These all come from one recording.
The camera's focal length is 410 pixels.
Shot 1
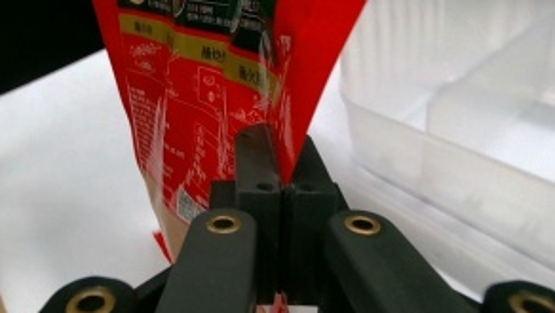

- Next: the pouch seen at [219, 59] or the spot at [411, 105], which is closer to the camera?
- the pouch seen at [219, 59]
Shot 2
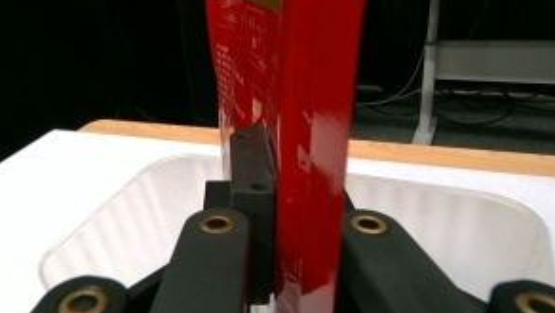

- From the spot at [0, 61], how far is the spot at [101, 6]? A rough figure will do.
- 17 inches
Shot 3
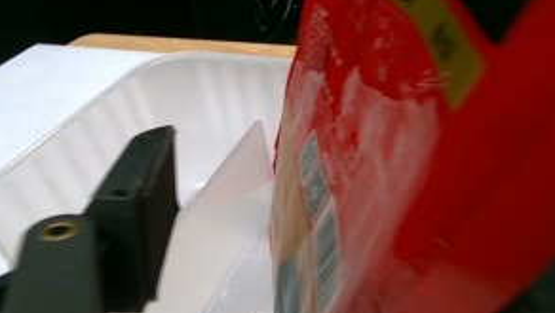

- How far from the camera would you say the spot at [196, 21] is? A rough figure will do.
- 58 inches
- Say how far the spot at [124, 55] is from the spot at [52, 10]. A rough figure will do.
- 36 inches
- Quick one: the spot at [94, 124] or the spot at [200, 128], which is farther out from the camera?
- the spot at [200, 128]
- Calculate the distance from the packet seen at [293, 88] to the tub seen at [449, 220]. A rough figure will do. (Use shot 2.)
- 8 inches
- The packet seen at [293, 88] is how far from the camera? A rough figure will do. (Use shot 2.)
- 2 inches
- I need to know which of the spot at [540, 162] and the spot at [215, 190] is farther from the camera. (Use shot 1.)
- the spot at [540, 162]
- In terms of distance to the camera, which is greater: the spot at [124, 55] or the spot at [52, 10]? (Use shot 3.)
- the spot at [52, 10]
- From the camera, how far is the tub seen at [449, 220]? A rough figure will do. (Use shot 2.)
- 9 inches
